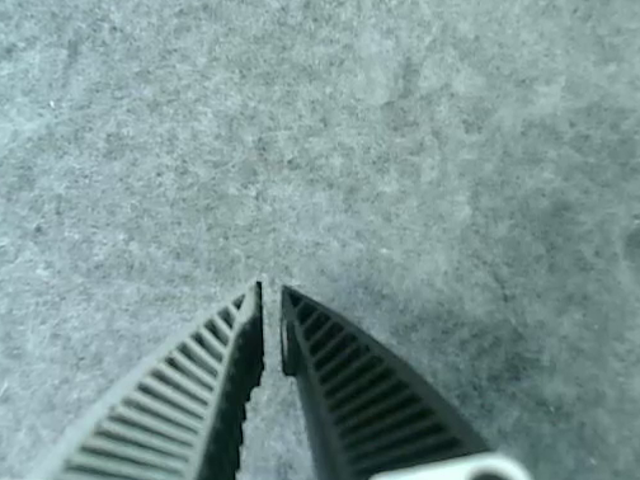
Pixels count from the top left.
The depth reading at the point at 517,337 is 14.4 cm.
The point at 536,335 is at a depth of 14.4 cm.
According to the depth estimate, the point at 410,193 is 15.4 cm from the camera.
